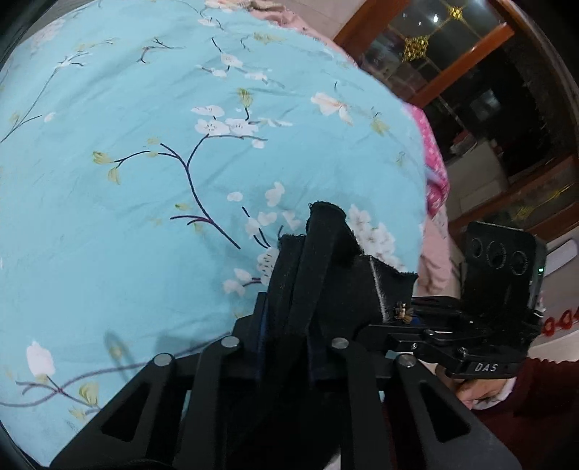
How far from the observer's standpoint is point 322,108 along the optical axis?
0.923ft

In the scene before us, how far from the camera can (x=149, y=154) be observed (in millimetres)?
153

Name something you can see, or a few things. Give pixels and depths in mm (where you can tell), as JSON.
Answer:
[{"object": "black pants", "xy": [325, 260], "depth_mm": 93}, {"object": "wooden cabinet", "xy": [452, 65]}]

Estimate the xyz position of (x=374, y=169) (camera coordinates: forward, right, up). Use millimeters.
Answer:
(253, 110, 96)

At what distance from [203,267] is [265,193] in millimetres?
85

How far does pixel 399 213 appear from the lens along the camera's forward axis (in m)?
0.24

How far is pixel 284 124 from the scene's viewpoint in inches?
9.25

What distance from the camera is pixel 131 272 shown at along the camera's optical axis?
0.12 meters

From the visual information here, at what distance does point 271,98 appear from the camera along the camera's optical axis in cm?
24.6

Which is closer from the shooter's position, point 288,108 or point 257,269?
point 257,269

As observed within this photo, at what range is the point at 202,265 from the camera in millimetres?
148

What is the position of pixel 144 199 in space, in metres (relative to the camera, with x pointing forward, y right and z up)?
(0.142, -0.107, 0.035)

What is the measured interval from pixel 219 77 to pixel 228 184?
17.5 cm

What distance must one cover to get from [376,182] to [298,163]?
0.323ft

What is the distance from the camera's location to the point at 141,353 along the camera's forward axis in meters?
0.11

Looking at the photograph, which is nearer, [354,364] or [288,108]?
[354,364]

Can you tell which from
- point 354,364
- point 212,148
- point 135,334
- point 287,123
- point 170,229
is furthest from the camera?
point 287,123

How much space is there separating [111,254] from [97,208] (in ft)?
0.13
